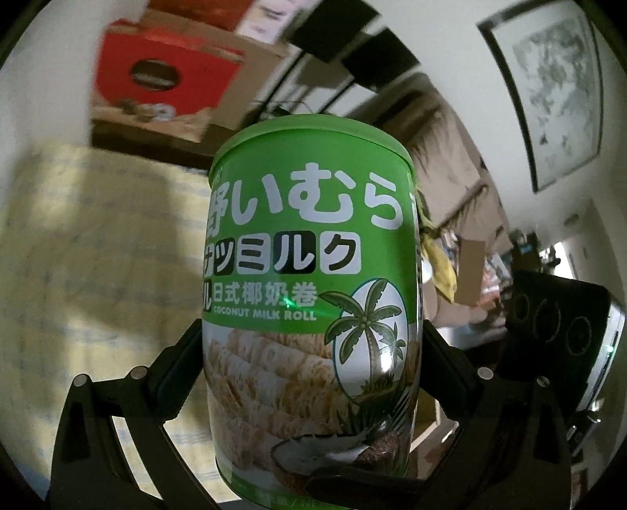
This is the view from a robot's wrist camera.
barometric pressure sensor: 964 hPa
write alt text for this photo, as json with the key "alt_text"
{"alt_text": "a green can of coconut milk rolls between black gripper fingers, with a cluttered room behind it"}
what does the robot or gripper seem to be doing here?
grasping a can of coconut rolls
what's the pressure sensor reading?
The pressure sensor reads 964 hPa.
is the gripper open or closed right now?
It's partly open, with its fingers spread around something.
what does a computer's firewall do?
filters network traffic
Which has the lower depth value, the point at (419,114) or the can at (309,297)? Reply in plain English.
The can at (309,297) sits closer.
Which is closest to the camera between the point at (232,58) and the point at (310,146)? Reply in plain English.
The nearer one is the point at (310,146).
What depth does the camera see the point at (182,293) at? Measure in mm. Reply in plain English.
Approximately 225 millimeters.
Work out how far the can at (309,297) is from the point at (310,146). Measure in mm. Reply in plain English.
About 49 millimeters apart.
